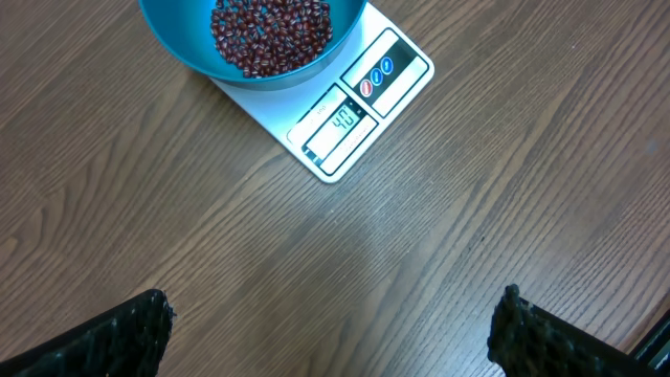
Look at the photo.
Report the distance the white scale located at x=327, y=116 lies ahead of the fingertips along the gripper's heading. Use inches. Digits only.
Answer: 9.4
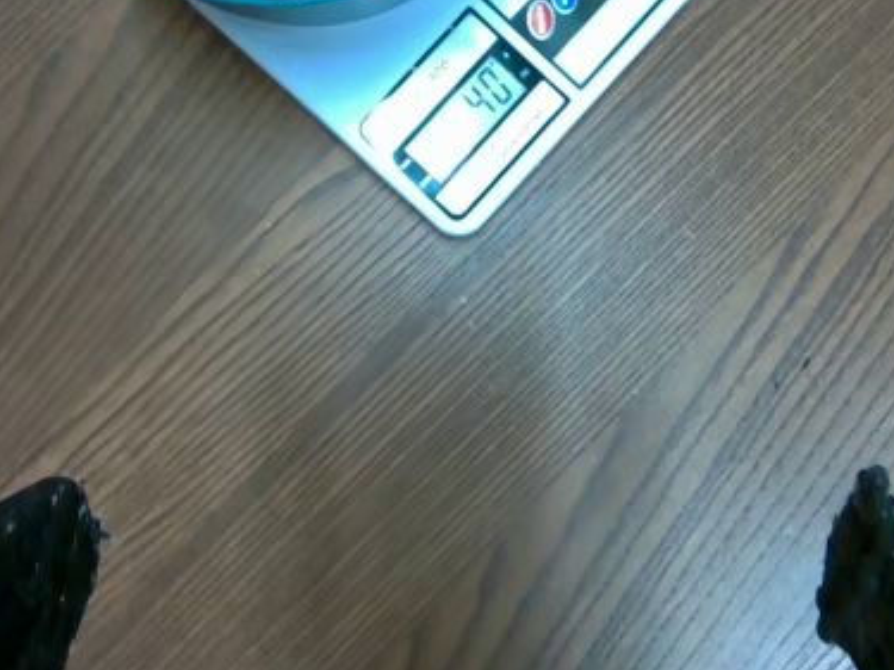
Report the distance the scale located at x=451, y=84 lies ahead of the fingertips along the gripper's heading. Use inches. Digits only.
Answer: 9.4
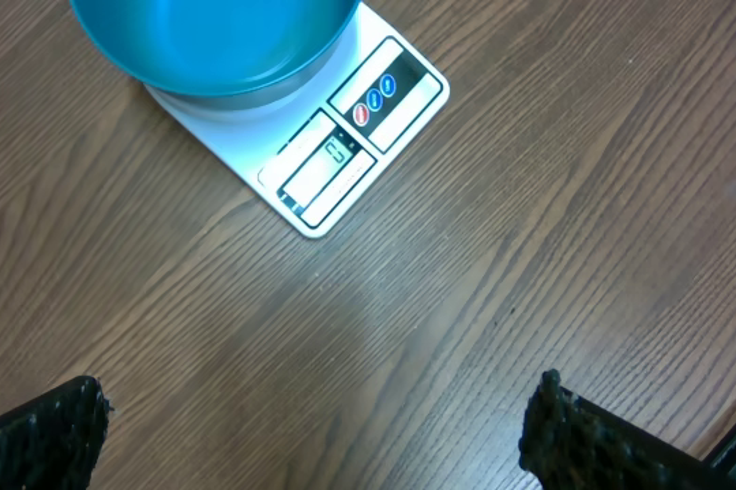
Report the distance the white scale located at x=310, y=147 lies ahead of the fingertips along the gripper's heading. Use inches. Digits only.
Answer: 9.4
